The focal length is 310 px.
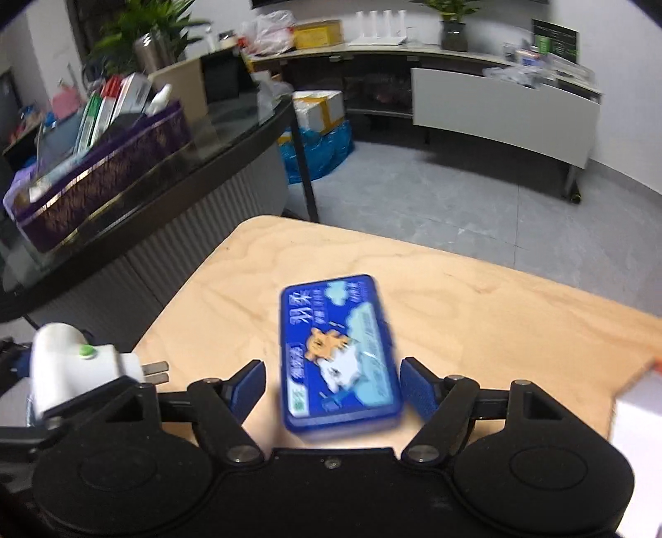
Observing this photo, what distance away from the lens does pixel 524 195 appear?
0.906 meters

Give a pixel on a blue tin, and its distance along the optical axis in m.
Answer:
(339, 356), 0.126 m

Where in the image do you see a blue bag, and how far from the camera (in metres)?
(318, 136), 0.983 metres

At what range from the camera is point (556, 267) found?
0.694 m

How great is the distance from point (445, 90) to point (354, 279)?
92.0cm

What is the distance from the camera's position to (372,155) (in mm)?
1149

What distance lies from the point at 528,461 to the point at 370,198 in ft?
3.201

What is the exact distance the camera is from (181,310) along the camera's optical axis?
0.232m

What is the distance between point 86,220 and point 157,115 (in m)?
0.140

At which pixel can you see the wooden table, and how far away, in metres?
(476, 298), 0.204 metres

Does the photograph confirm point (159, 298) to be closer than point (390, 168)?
Yes

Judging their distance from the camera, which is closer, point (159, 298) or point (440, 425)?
point (440, 425)

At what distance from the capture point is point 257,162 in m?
0.451

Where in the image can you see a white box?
[637,414]

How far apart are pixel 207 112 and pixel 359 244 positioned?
39.7cm

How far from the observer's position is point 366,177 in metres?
1.046

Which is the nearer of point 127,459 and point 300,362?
point 127,459

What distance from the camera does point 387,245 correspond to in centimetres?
24.8

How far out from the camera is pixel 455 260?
0.229m

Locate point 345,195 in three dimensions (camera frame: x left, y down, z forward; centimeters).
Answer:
(-4.2, -31.4, 98.6)

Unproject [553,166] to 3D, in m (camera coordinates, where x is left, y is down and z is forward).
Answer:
(-0.973, -0.548, 1.019)
